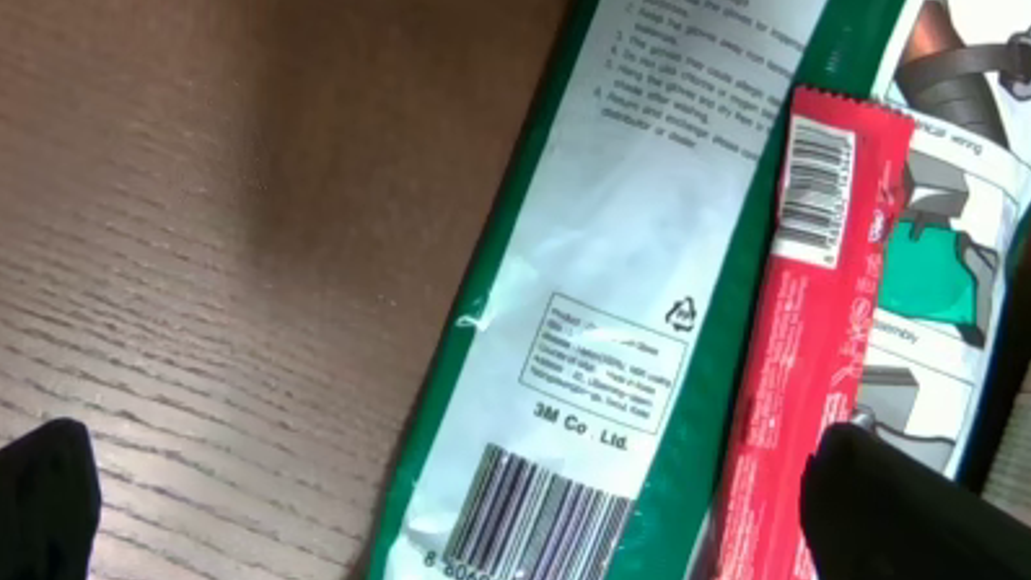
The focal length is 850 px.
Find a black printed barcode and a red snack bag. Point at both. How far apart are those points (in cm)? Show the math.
Black printed barcode: at (537, 529), depth ≈ 19.2 cm
Red snack bag: at (848, 135), depth ≈ 19.6 cm
Offset across the image ≈ 11.6 cm
Depth offset = 19.6 − 19.2 = 0.4 cm
Straight-line distance = √(offset across the image² + depth offset²) = √(11.6² + 0.4²) = 11.6 cm
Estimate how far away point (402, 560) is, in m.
0.192
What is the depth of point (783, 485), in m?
0.190
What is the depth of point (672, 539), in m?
0.192
